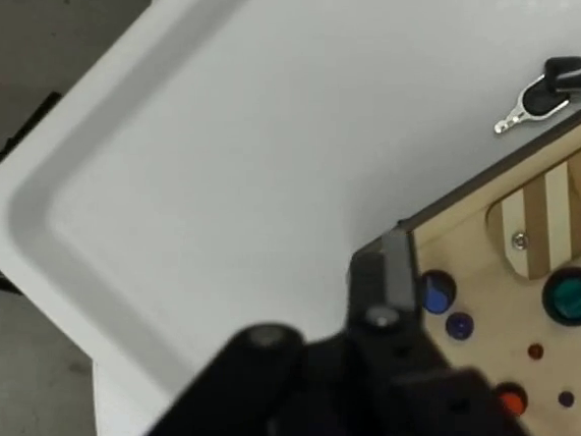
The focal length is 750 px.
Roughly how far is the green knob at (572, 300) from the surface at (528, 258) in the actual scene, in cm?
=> Estimated: 2.2 centimeters.
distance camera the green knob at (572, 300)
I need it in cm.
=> Depth: 26.7 centimeters.
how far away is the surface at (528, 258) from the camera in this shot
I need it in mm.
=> Roughly 268 millimeters.
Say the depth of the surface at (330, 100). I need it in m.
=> It's roughly 0.308 meters from the lens.
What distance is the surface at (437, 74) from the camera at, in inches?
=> Roughly 11.7 inches.
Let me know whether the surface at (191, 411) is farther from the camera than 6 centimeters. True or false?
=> true
